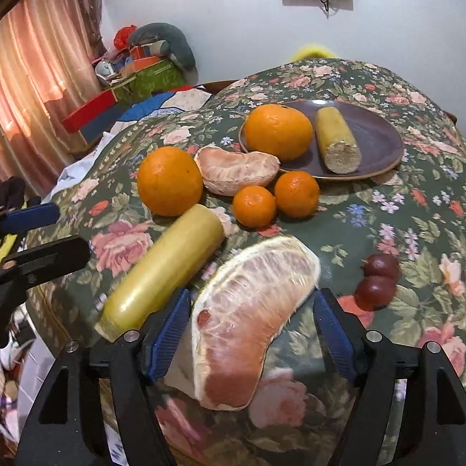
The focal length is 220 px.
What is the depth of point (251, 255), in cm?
12.9
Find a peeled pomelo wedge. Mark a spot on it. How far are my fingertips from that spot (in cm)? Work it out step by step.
Where the fingertips would meet: pixel (253, 299), depth ≈ 12.9 cm
Peeled pomelo wedge: pixel (247, 315), depth ≈ 11.0 cm
Forward = object depth − fingertip depth = 11.0 − 12.9 = -1.9 cm
Right of the fingertips ≈ -0.3 cm
Down from the fingertips ≈ 0.4 cm
Straight-line distance = √(forward² + right² + down²) = √((-1.9)² + (-0.3)² + 0.4²) = 2.0 cm
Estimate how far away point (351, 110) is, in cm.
25.0
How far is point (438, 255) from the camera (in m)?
0.129
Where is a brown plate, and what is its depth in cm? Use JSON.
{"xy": [375, 139], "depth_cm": 21.4}
